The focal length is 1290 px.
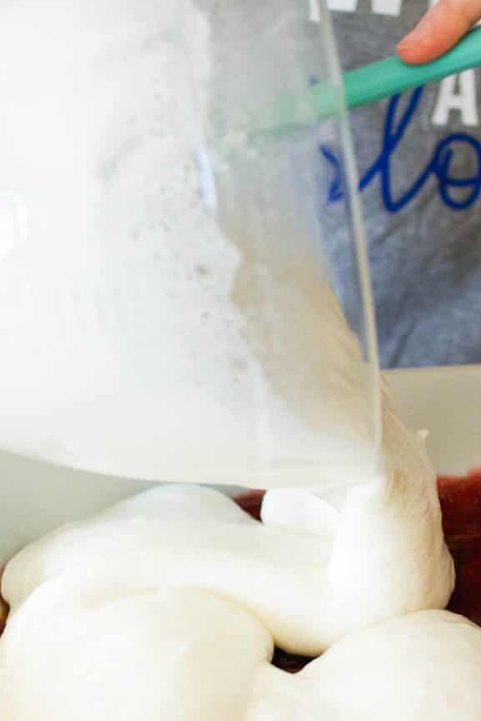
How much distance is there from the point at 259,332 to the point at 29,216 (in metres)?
0.09

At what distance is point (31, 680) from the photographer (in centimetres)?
52

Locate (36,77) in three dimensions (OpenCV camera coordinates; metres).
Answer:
(-0.07, -0.09, 0.42)

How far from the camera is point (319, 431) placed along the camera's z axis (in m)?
0.46

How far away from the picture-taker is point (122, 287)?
0.42 meters

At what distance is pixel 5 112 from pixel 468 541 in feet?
1.17

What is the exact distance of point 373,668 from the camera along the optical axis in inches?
20.3

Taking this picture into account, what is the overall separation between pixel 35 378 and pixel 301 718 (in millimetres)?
175

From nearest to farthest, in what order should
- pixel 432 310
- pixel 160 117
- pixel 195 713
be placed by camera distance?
pixel 160 117 → pixel 195 713 → pixel 432 310

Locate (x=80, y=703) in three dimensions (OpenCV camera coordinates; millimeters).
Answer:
(-63, 134, 500)

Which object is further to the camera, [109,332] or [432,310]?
[432,310]

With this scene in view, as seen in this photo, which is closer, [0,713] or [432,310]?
[0,713]

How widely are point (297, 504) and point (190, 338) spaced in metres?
0.22

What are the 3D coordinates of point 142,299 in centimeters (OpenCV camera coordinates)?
(-3, -2, 43)

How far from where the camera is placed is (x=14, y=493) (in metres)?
0.67

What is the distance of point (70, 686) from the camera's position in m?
0.51

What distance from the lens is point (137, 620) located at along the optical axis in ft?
1.75

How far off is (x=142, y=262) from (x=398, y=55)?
0.50ft

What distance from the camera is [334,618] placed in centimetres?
57

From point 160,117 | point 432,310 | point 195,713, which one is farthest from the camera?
point 432,310

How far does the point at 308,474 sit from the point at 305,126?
5.1 inches

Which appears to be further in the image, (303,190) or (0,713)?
(0,713)

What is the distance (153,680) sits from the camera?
0.50 metres
